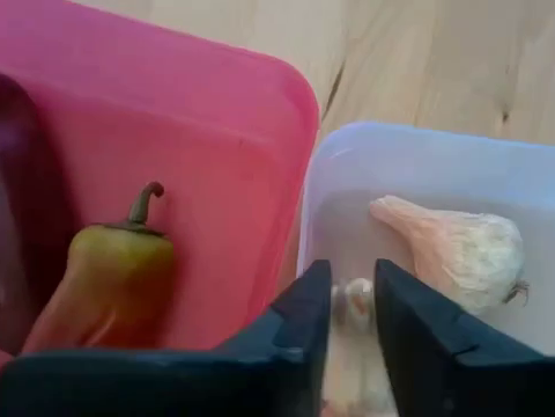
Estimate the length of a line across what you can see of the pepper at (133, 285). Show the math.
Real size: about 4.6 cm
Edges: (70, 257), (169, 302)
Apparent size = sqrt((169 - 70)^2 + (302 - 257)^2) = 109 px
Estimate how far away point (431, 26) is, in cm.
19.3
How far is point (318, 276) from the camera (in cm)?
9.3
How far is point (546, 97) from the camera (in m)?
0.195
